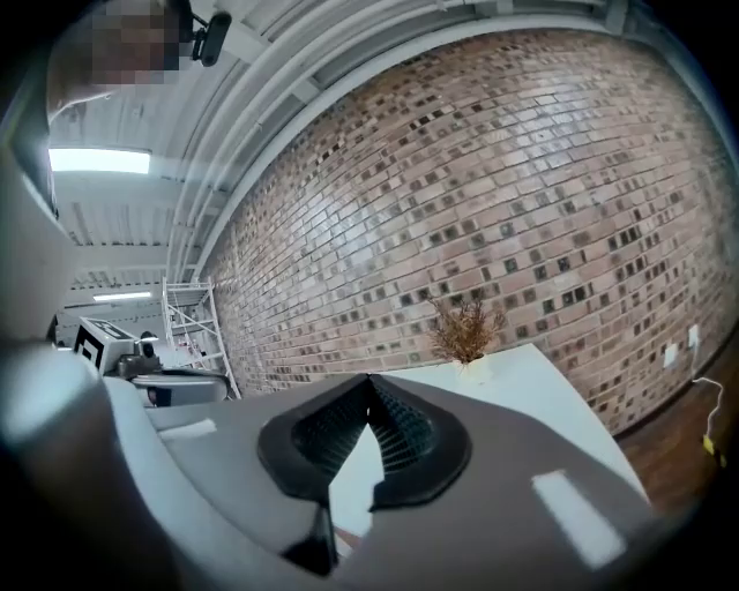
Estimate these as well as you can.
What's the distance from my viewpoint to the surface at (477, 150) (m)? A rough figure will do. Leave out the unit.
0.51
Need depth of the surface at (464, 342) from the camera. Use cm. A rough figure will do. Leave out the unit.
40
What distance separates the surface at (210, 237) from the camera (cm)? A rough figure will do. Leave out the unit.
186
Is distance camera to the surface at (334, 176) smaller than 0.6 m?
no
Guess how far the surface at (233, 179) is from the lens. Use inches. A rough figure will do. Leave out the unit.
62
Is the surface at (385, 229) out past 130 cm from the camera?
no
